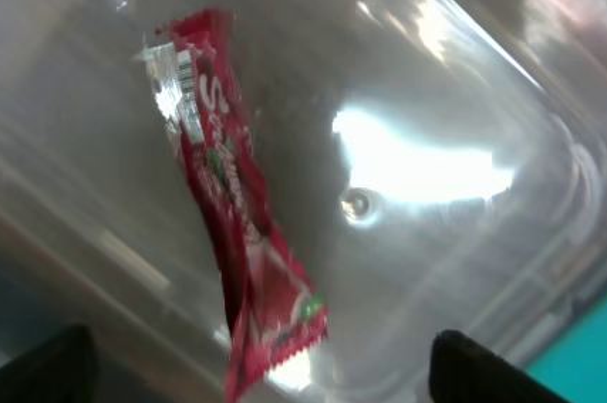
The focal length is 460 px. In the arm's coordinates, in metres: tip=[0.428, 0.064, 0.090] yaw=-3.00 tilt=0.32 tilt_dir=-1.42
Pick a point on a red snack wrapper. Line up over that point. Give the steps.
Red snack wrapper: pixel (236, 241)
Spot straight below the gripper: (263, 265)
Offset right in the picture ≈ -0.009 m
Offset up in the picture ≈ 0.009 m
Picture right, in the arm's axes = (cos(yaw), sin(yaw)) = (cos(-3.00), sin(-3.00)) = (-0.990, -0.141)
Picture up, in the arm's axes = (-sin(yaw), cos(yaw)) = (0.141, -0.990)
Move = offset right × picture right + offset up × picture up = -0.009 × (-0.990, -0.141) + 0.009 × (0.141, -0.990) = (0.010, -0.008) m
Target = tip + move = (0.428, 0.064) + (0.010, -0.008) = (0.438, 0.056) m
Length of the move = √(0.010² + (-0.008)²) = 0.013 m
Already lined up (within 0.02 m)? 0.013 < 0.02, so yes
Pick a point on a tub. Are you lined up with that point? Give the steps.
Tub: pixel (550, 142)
Spot straight below the gripper: (263, 265)
Offset right in the picture ≈ 0.112 m
Offset up in the picture ≈ 0.040 m
Picture right, in the arm's axes = (cos(yaw), sin(yaw)) = (cos(-3.00), sin(-3.00)) = (-0.990, -0.141)
Picture up, in the arm's axes = (-sin(yaw), cos(yaw)) = (0.141, -0.990)
Move = offset right × picture right + offset up × picture up = 0.112 × (-0.990, -0.141) + 0.040 × (0.141, -0.990) = (-0.105, -0.055) m
Target = tip + move = (0.428, 0.064) + (-0.105, -0.055) = (0.323, 0.009) m
Length of the move = √((-0.105)² + (-0.055)²) = 0.119 m
Lined up (within 0.02 m)? 0.119 ≥ 0.02, so no
